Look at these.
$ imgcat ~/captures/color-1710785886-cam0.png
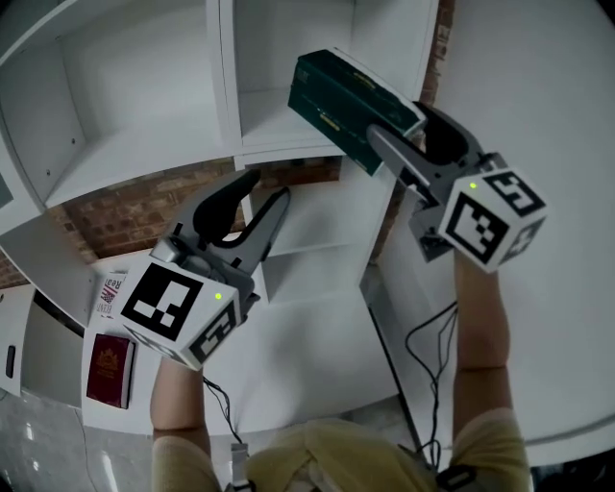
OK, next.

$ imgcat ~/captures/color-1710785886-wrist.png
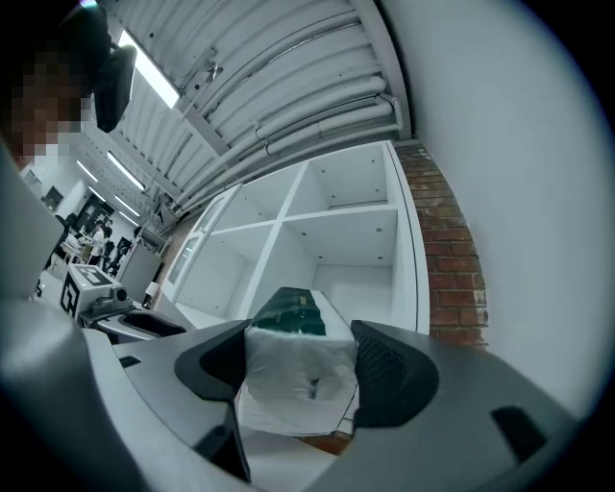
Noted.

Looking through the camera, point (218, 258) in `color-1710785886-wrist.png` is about 24 inches away.
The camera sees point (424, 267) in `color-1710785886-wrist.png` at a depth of 7 inches.
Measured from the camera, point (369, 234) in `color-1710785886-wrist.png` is 12 inches away.
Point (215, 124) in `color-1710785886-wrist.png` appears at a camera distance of 51 inches.
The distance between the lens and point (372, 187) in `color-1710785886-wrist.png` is 21 inches.
